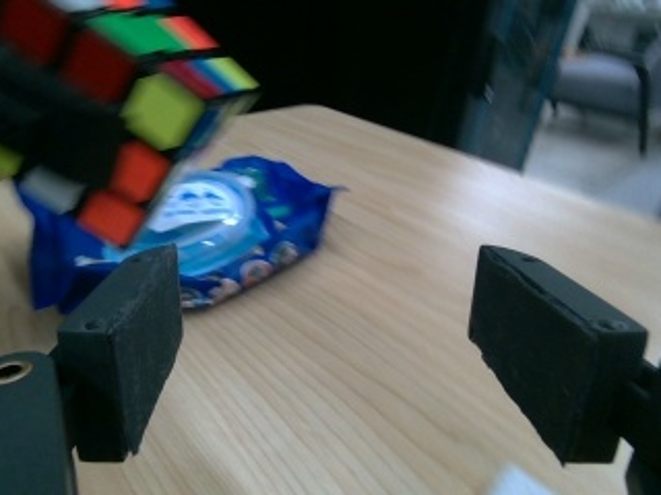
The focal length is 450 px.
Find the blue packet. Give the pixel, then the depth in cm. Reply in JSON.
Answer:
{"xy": [207, 232], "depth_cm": 28.4}

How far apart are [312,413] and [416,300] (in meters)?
0.111

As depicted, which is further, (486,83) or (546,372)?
(486,83)

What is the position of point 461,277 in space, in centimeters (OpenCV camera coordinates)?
(8.8, 2.0, 31.3)

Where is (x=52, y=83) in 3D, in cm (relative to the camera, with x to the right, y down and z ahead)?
(-6.6, -3.9, 10.0)

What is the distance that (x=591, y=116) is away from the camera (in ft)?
11.673

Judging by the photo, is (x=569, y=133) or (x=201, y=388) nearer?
(x=201, y=388)

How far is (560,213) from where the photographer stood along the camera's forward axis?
1.378ft

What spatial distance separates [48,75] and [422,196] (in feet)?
1.162

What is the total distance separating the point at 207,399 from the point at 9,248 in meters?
0.196

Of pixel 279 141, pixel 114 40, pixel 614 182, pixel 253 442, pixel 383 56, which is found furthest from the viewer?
pixel 614 182

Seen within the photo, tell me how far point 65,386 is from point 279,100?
1.428 meters

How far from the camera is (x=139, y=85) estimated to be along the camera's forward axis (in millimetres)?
106

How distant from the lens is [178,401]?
0.200 metres

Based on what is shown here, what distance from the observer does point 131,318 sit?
0.233 ft

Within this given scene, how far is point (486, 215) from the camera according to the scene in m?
0.403

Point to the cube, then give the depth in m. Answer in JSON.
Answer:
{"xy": [114, 114], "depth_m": 0.103}

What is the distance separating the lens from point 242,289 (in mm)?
275

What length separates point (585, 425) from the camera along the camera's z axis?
2.91 inches
